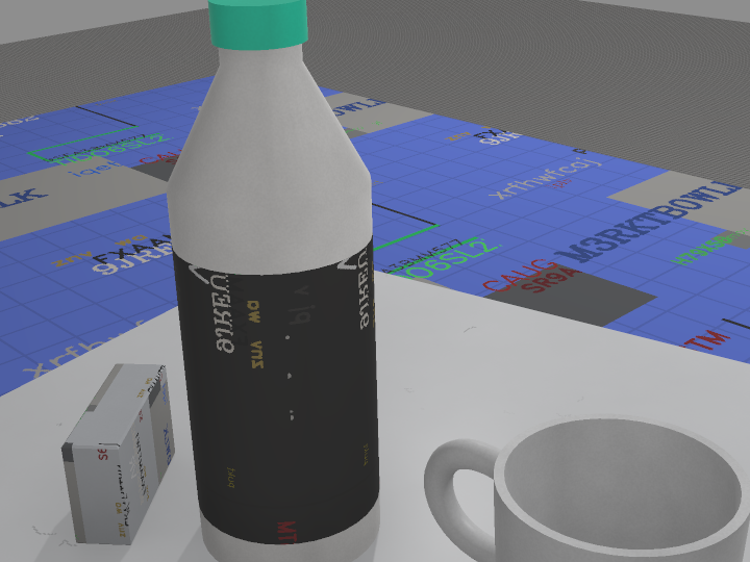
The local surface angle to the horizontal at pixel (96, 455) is 90 degrees.
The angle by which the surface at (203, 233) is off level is 90 degrees.
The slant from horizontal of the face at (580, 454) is 88 degrees.
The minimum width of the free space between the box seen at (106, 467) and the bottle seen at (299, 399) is 2.3 centimeters.
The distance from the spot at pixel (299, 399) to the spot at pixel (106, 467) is 8.3 centimeters.
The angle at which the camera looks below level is 24 degrees.
